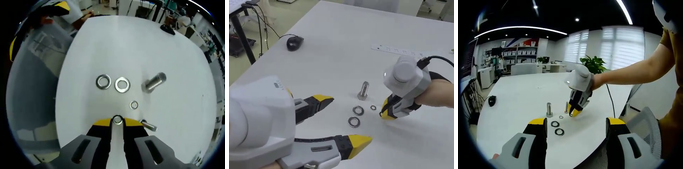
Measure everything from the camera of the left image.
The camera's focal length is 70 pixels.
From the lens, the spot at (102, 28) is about 23.2cm away.
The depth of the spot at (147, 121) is 14.1cm.
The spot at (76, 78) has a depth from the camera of 17.0cm.
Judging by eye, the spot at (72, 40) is 23.2cm from the camera.
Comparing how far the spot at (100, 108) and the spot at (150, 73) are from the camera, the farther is the spot at (150, 73).
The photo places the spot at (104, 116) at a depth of 14.5cm.
